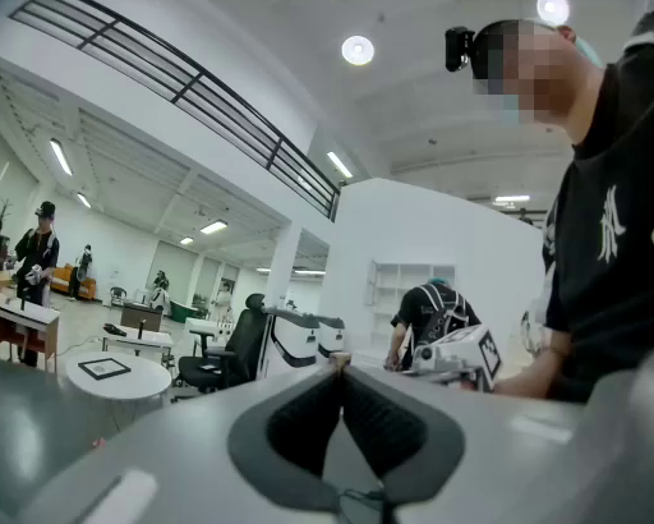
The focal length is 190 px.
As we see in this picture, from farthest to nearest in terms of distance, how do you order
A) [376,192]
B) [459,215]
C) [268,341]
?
[376,192]
[459,215]
[268,341]

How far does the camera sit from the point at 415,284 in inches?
89.27

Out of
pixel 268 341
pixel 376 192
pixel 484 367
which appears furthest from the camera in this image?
pixel 376 192

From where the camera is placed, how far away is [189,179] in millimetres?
2287

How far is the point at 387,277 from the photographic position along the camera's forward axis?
251.8cm

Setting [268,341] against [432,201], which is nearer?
[268,341]

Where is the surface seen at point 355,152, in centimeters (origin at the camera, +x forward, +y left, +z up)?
(438.1, -69.0, 271.4)

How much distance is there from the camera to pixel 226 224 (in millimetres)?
3362

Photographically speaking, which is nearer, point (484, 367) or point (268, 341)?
point (484, 367)

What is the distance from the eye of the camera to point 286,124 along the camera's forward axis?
296.7 cm

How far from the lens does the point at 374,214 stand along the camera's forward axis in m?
3.206

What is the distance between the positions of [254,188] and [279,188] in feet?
1.362

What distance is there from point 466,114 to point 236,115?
466.7cm

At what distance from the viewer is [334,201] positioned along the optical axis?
406.4 centimetres

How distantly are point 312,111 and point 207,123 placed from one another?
2.232m

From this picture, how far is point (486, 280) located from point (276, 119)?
3911mm

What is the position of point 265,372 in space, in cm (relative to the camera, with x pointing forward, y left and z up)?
(165.9, 60.9, -106.6)

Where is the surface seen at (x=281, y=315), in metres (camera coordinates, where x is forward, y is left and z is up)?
(1.844, 0.453, -0.525)

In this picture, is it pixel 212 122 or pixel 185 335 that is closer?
pixel 212 122

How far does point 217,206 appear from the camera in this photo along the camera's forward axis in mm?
3321

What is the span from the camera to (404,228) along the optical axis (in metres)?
2.776

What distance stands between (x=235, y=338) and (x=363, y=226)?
100.68 inches

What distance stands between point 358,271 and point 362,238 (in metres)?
0.594
